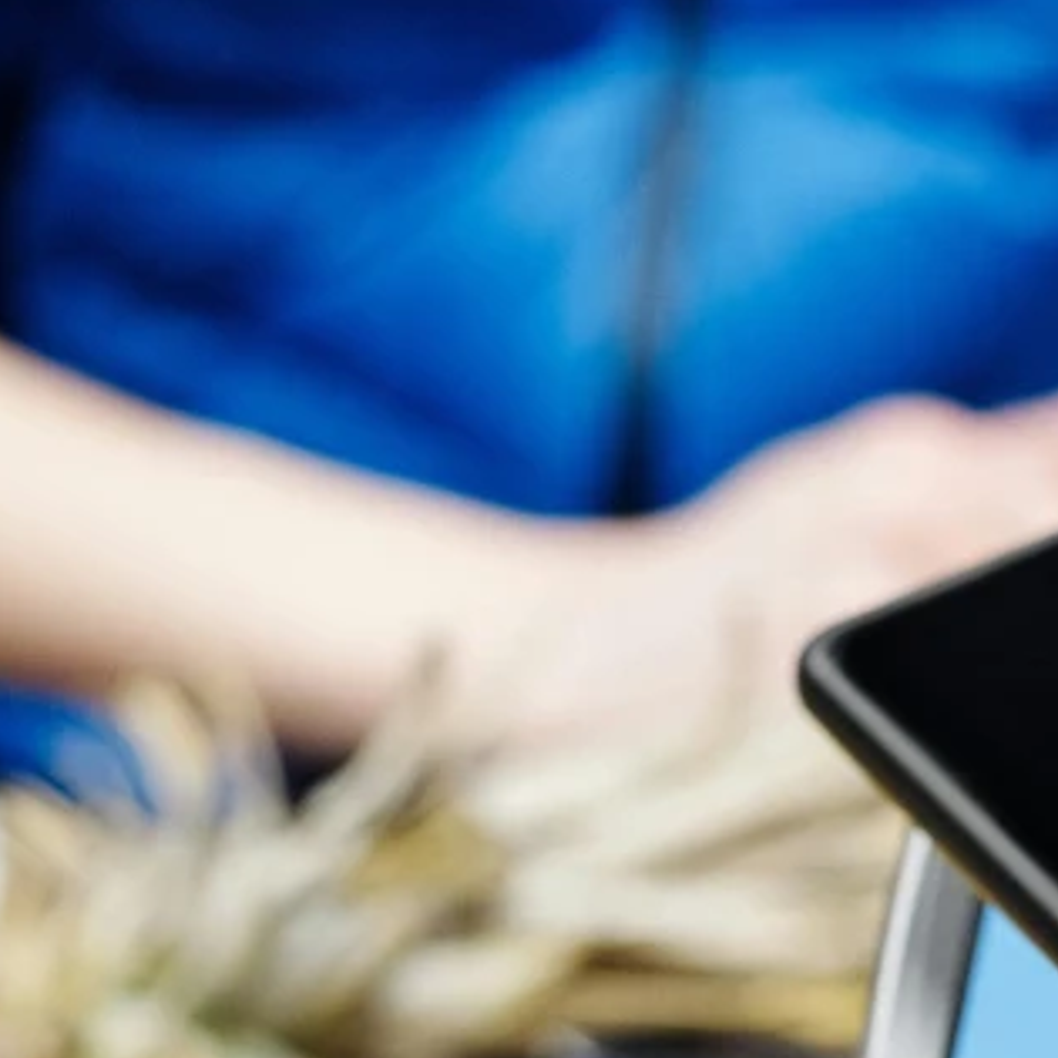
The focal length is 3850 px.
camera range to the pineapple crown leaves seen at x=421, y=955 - 75 cm.
